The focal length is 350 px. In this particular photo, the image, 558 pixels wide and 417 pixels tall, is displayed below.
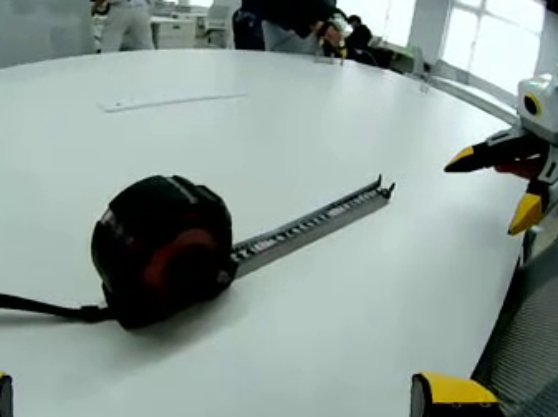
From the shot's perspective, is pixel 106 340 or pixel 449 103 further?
pixel 449 103

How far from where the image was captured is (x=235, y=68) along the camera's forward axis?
38.16 inches

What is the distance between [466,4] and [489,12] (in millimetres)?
386

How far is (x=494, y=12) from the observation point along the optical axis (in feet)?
12.42

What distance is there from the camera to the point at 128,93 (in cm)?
60.6

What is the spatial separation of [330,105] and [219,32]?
4310mm

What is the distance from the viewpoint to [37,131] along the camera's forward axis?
40.4 centimetres

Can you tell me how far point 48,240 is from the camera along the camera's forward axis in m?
0.24

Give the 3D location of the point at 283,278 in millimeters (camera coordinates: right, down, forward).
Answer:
(4, 54, 268)

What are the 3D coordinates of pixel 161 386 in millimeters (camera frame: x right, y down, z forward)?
(-63, 99, 169)

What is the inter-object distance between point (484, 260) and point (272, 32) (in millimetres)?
1464

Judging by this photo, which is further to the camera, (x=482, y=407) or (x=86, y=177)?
(x=86, y=177)

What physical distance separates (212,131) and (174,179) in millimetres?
320

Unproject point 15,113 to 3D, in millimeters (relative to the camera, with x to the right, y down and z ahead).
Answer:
(-436, -168, 453)

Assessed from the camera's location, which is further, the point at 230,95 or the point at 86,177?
the point at 230,95

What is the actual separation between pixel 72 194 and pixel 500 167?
0.50 meters

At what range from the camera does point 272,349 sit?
0.686 ft

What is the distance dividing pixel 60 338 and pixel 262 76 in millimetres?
866

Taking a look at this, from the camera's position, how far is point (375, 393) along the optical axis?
0.19 metres

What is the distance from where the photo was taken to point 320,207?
37.3 centimetres

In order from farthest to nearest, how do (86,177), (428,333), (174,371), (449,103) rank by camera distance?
(449,103)
(86,177)
(428,333)
(174,371)

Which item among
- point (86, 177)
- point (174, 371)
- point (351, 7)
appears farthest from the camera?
point (351, 7)

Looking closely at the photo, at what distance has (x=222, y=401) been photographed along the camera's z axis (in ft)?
0.56
